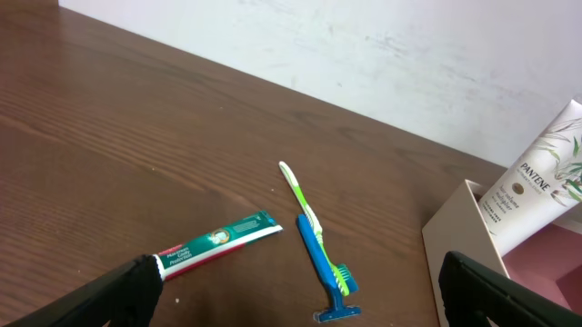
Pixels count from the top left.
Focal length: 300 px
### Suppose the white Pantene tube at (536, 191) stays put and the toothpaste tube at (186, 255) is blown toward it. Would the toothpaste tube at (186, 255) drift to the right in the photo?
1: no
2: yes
2

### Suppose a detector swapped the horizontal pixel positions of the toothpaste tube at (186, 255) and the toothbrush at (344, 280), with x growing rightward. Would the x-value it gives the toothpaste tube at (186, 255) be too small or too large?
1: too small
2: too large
2

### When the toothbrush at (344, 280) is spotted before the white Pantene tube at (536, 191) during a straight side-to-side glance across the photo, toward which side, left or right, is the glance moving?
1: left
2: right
2

